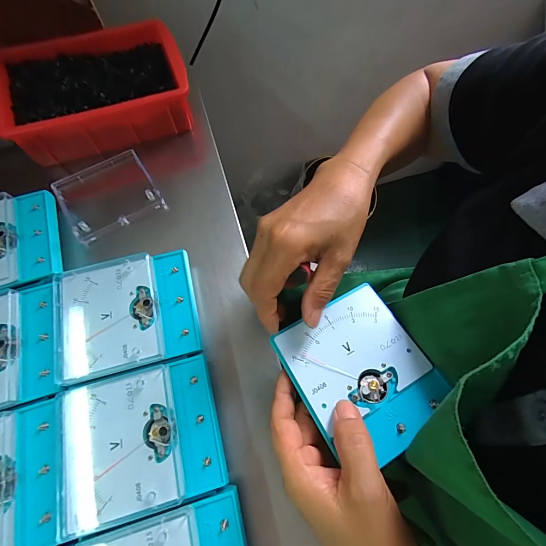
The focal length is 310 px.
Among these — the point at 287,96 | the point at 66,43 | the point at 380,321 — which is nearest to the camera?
the point at 380,321

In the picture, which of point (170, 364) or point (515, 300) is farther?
point (170, 364)

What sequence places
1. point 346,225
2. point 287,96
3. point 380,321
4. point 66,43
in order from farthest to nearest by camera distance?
point 287,96
point 66,43
point 380,321
point 346,225

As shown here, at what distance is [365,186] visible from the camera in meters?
0.231

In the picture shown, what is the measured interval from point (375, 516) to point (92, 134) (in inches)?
16.86

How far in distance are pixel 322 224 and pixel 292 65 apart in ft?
1.899

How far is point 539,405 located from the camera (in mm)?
163

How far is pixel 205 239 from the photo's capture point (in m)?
0.353

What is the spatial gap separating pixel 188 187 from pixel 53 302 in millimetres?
187

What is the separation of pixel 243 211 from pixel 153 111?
59.2 cm

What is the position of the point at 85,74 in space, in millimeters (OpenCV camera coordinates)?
(-223, -238, 376)

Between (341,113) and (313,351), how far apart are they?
763 millimetres

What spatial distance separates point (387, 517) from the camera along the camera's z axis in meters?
0.173

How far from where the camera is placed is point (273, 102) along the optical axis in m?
0.728

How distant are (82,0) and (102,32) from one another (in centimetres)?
3.1

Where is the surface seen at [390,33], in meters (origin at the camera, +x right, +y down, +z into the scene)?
(0.252, -0.512, 0.648)

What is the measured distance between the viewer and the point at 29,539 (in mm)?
228

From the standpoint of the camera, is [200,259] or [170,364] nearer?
[170,364]

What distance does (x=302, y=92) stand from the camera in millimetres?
715

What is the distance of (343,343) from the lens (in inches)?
9.63

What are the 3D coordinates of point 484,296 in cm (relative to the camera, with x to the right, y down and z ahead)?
(13.2, 1.4, 19.2)

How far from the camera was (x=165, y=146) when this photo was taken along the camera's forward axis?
1.292 feet
